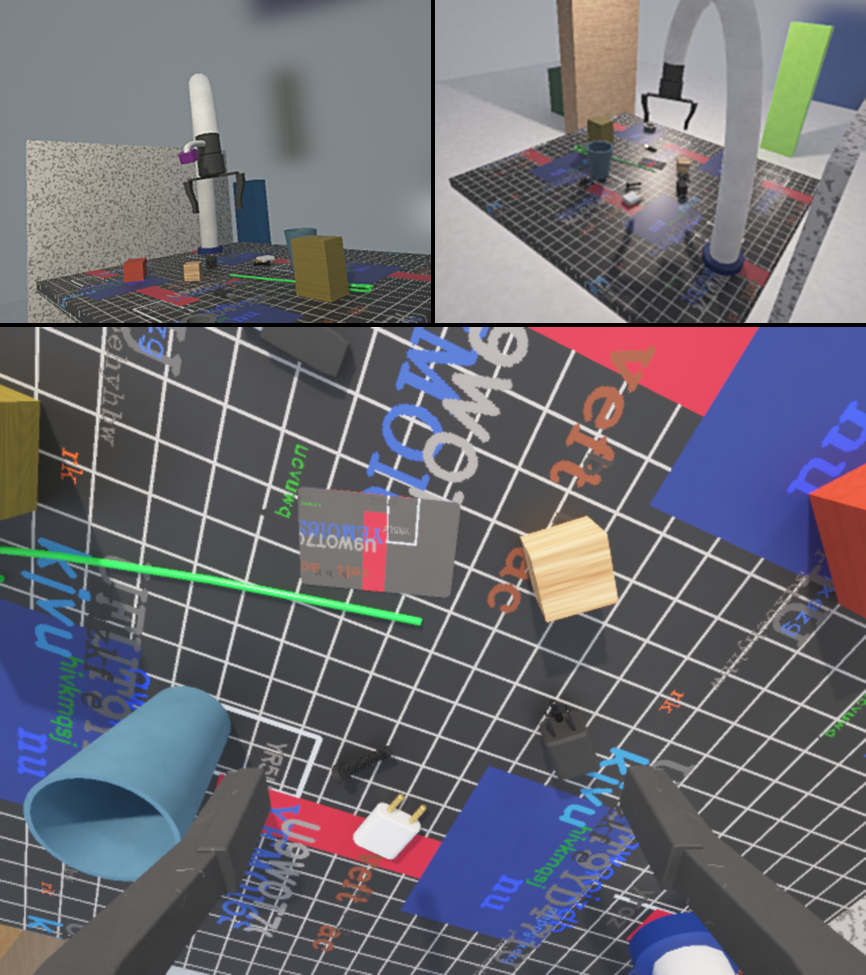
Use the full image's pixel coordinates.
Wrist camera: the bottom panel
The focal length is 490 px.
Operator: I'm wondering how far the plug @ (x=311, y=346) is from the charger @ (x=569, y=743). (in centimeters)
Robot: 25.0 cm.
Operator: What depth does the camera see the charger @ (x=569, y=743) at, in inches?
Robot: 11.7 in.
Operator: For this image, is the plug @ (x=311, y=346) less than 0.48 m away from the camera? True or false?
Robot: True.
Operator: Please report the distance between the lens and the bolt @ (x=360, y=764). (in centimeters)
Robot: 32.9 cm.
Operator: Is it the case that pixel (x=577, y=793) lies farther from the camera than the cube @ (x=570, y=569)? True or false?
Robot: True.
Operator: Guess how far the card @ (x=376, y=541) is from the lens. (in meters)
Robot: 0.267 m.
